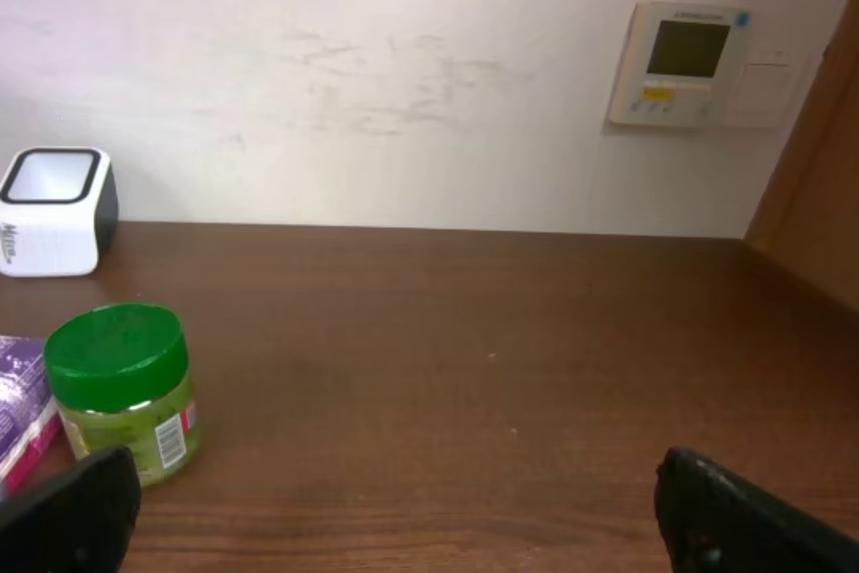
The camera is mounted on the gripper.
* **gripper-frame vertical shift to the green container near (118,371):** 7 cm down.
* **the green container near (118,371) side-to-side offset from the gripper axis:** 13 cm to the left.
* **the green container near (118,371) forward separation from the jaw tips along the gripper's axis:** 13 cm.
